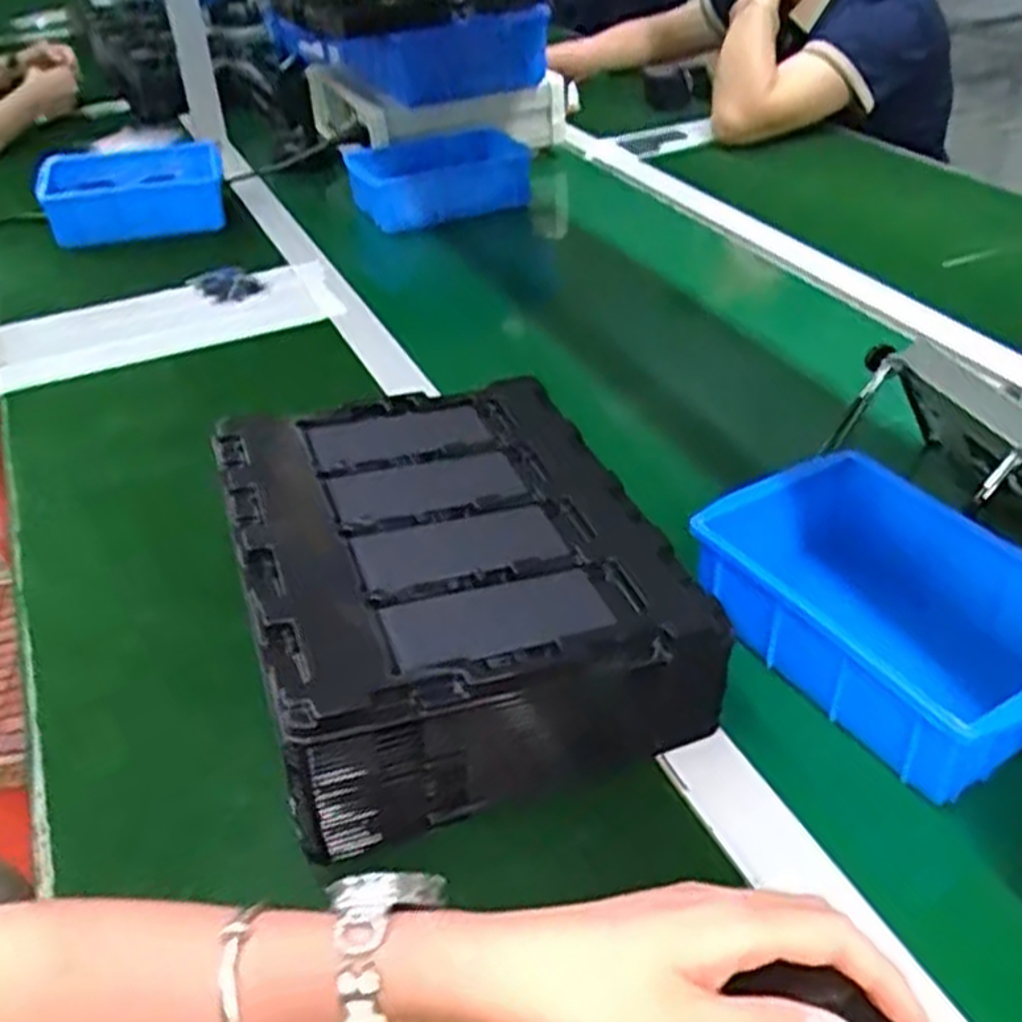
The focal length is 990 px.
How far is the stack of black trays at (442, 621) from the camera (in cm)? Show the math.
Opposite edges: (269, 700), (717, 601)
Real size ~ 26.4 cm
Size in pixels = sqrt((717 - 269)**2 + (700 - 601)**2) = 459 px
Depth = focal length * real size / size in pixels = 990 * 26.4 / 459 = 56.9 cm
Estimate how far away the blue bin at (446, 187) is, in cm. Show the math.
Opposite edges: (350, 191), (529, 169)
Real size ~ 21.1 cm
Size in pixels = sqrt((529 - 350)**2 + (191 - 169)**2) = 180 px
Depth = focal length * real size / size in pixels = 990 * 21.1 / 180 = 116.0 cm
